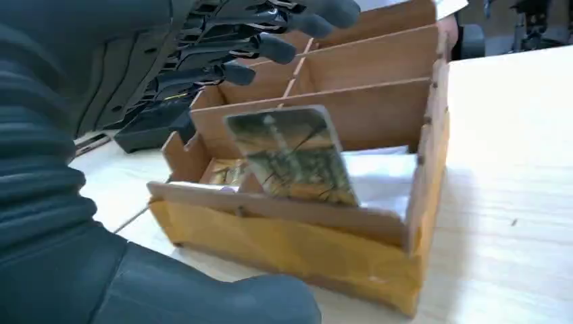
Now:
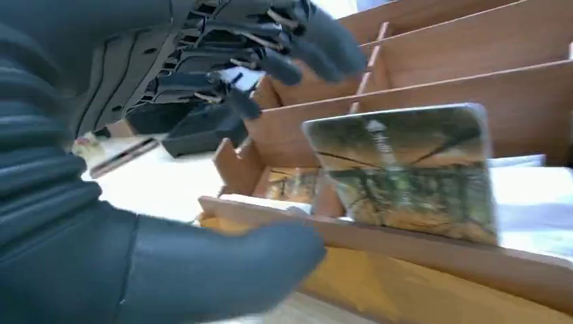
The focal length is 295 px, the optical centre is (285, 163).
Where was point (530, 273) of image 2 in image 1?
[375, 222]
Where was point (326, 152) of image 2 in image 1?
[241, 140]
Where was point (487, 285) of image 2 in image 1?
[355, 235]
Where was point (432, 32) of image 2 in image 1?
[343, 50]
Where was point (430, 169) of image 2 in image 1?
[308, 151]
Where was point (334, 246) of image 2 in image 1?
[257, 216]
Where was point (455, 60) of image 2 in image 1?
[361, 73]
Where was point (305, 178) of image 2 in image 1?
[244, 168]
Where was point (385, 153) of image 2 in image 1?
[279, 140]
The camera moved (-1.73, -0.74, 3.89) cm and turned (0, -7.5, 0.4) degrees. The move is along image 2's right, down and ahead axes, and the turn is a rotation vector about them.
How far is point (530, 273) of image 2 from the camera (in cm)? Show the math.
Match in image 1: (375, 222)
Lens distortion: small
Without the rotation = (375, 222) rotated by (0, 7.5, -0.4) degrees = (420, 224)
Shift in x = 420 - 530 = -110 px
Pixels from centre = 420 - 285 = 135 px
Depth = (focal length · move right - pixels from centre · move ahead) / shift = (295 · (-1.73) - 135 · 3.89) / (-110) = (-510.35 - 525.15) / (-110) = -1035.5 / (-110) = 9.4 cm
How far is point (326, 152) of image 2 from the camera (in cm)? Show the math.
Match in image 1: (241, 140)
Lens distortion: small
Without the rotation = (241, 140) rotated by (0, 7.5, -0.4) degrees = (280, 140)
Shift in x = 280 - 326 = -46 px
Pixels from centre = 280 - 285 = -5 px
Depth = (focal length · move right - pixels from centre · move ahead) / shift = (295 · (-1.73) - (-5) · 3.89) / (-46) = (-510.35 - (-19.45)) / (-46) = -490.9 / (-46) = 10.7 cm
